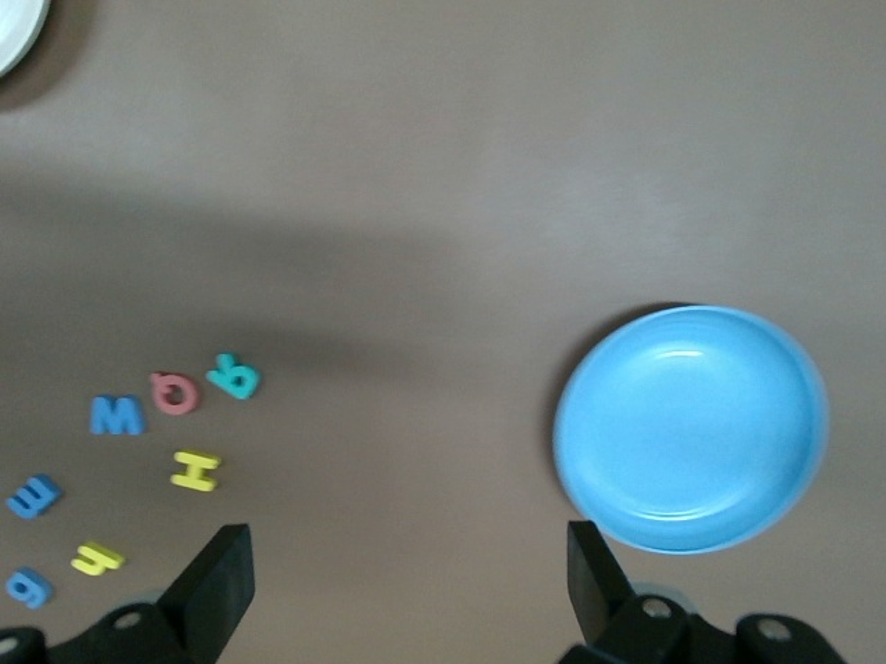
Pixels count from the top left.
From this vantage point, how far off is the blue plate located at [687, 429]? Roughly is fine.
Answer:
418 mm
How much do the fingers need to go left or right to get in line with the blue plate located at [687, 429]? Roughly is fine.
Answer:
202 mm right
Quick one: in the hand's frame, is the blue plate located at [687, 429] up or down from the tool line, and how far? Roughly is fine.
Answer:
44 mm down
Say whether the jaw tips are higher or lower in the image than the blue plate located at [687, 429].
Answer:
lower
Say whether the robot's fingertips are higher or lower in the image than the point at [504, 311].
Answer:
lower
